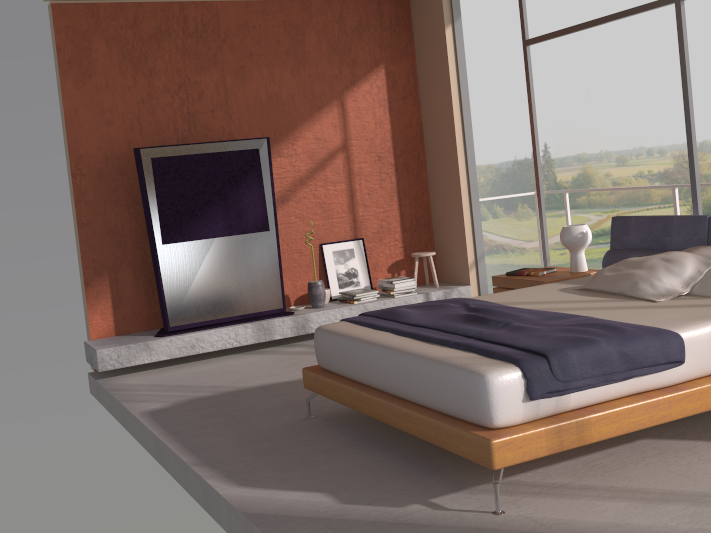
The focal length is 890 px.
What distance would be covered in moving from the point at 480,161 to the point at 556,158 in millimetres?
2078

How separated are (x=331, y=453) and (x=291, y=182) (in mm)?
4042

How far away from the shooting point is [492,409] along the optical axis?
12.3 ft

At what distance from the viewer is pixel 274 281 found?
7.77 m

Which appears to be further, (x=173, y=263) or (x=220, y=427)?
(x=173, y=263)

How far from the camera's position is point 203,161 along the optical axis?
7.50 meters

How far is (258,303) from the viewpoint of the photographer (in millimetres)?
7697

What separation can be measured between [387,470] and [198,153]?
3.98 m

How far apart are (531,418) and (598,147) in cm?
2171

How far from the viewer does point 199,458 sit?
15.8 ft

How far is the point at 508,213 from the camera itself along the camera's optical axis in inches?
988

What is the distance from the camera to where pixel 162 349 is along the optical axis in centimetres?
724

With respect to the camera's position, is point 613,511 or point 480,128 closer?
point 613,511

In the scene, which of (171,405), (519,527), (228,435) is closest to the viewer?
(519,527)

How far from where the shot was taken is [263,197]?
7.74 m

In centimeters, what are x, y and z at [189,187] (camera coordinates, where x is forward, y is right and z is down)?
(744, -141, -67)

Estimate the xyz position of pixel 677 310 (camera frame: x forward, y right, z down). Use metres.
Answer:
(4.64, 1.65, 0.22)

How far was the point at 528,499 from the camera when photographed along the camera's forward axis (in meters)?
3.82

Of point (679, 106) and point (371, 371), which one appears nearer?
point (371, 371)

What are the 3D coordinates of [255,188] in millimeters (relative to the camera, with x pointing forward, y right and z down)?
(7701, -875, -682)

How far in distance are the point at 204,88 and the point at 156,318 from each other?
210 cm

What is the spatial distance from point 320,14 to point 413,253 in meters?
2.48

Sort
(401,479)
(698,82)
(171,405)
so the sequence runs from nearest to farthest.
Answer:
(401,479)
(171,405)
(698,82)
